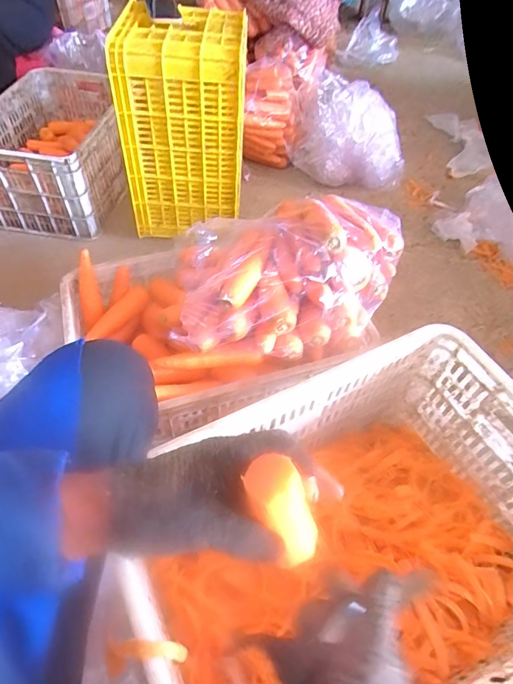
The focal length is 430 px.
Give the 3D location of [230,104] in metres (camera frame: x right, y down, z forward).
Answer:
(-0.060, -0.559, 1.016)

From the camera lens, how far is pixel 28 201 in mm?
1217

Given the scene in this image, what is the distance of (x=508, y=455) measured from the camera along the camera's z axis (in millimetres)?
704

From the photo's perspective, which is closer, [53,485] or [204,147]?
[53,485]

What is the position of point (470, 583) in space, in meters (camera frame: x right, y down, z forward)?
(0.326, 0.367, 0.659)

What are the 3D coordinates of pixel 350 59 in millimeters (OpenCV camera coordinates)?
(498, -1490, 2286)

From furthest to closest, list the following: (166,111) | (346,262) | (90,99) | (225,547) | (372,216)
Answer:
(90,99) → (166,111) → (372,216) → (346,262) → (225,547)

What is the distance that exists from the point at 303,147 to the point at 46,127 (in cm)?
86.0

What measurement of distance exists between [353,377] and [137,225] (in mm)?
875

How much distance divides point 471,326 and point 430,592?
0.795 metres

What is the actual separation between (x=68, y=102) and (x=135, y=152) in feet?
1.813

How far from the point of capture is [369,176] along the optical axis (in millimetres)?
1496

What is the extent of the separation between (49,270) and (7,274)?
145 mm

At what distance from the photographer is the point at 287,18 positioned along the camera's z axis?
1561 millimetres

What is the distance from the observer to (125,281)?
0.860m

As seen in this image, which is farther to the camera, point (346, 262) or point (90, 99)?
point (90, 99)

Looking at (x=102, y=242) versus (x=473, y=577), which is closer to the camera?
(x=473, y=577)

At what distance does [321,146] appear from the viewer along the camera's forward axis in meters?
1.456

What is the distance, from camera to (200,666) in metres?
0.587

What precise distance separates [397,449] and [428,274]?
665mm

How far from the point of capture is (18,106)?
1.326 meters

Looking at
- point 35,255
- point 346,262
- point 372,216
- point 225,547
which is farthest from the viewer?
point 35,255

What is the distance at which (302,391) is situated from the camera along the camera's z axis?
0.651m
